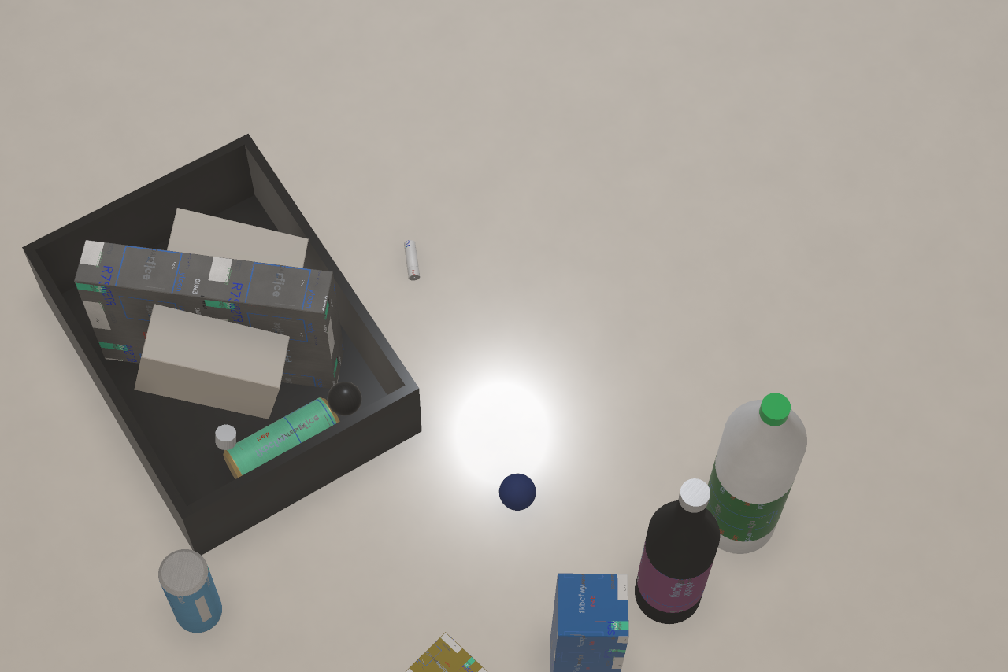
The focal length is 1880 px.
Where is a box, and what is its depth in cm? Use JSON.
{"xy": [215, 293], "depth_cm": 208.3}
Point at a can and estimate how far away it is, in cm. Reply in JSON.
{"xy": [190, 590], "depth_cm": 199.8}
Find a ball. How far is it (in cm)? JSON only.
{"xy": [517, 492], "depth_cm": 215.2}
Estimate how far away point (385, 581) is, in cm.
214.5
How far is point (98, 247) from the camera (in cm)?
210.7
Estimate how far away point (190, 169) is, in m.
2.25
